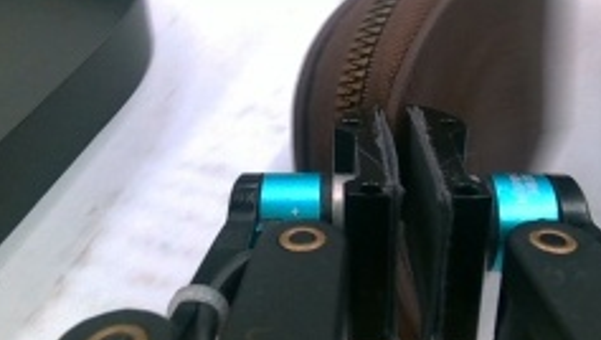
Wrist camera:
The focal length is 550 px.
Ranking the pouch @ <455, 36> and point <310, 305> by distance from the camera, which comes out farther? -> the pouch @ <455, 36>
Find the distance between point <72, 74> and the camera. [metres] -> 0.178 metres
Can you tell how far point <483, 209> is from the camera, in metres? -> 0.079 metres
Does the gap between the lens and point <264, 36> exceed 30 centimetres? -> no
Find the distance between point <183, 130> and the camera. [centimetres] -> 20.4 centimetres
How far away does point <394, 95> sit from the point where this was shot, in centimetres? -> 11.2 centimetres
